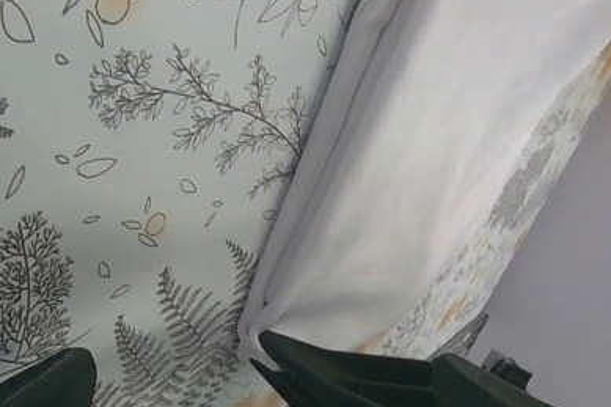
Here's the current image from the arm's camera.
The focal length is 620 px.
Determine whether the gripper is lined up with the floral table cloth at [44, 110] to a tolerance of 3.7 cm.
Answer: No.
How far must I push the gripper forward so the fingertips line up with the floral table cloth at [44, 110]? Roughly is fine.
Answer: 1 in.
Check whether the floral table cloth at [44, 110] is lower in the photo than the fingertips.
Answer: No.
